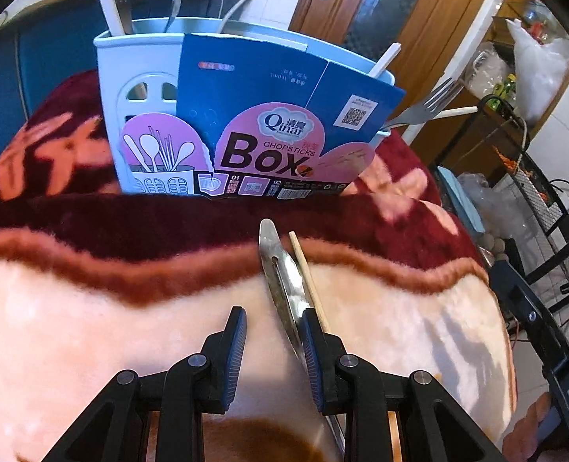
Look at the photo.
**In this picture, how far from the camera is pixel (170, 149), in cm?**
Approx. 12.0 centimetres.

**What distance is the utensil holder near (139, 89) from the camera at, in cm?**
Approx. 8.8 centimetres.

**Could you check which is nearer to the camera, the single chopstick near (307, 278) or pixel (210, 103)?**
Pixel (210, 103).

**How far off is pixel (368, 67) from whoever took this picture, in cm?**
Approx. 15.6 centimetres.

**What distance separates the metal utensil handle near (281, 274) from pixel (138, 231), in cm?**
Approx. 9.0 centimetres.

